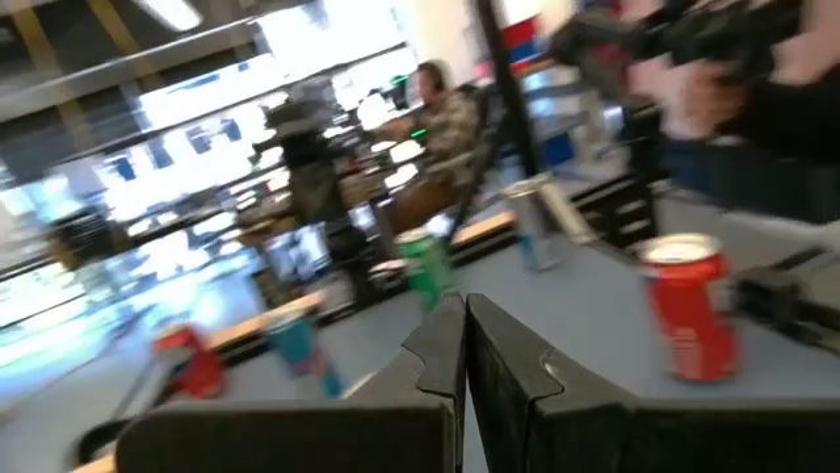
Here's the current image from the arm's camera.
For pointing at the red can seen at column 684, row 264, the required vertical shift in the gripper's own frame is down.
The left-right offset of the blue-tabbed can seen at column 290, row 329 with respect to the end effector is 0.172 meters to the left.
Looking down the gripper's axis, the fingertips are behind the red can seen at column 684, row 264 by 0.220 meters.
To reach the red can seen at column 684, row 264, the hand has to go right.
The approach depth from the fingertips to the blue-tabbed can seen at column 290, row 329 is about 0.346 meters.
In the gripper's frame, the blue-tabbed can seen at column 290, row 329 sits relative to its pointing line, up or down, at 0.218 meters down.
